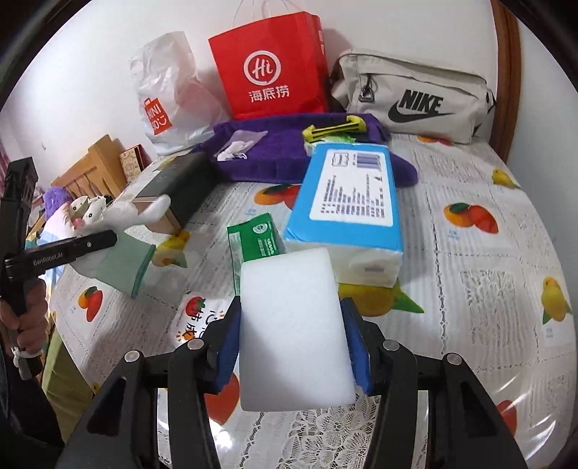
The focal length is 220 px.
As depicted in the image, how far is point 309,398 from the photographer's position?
75 mm

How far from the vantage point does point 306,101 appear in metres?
0.400

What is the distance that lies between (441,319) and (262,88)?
51.4cm

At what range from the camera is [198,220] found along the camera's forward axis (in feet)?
0.953

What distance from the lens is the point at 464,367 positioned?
51mm

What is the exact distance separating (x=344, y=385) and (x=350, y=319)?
0.095ft

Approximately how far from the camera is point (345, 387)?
0.076 meters

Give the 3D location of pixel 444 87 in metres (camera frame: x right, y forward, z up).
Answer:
(0.297, 0.276, 0.311)

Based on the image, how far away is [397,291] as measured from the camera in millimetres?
176

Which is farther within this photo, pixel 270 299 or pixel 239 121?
pixel 239 121

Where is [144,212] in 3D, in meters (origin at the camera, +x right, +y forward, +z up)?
(-0.167, 0.207, 0.037)

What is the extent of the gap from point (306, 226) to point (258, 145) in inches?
12.40

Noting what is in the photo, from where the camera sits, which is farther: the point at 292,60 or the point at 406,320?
the point at 292,60

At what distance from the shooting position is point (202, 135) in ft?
1.534

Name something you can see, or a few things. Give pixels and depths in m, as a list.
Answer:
- white sponge block (293,325): 0.090 m
- glove (123,235): 0.199 m
- blue tissue pack (347,206): 0.170 m
- green sachet (253,245): 0.237 m
- grey Nike pouch (415,97): 0.308 m

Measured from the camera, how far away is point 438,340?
138 mm

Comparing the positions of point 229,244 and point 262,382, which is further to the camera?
point 229,244

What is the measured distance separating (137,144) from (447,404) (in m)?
1.100
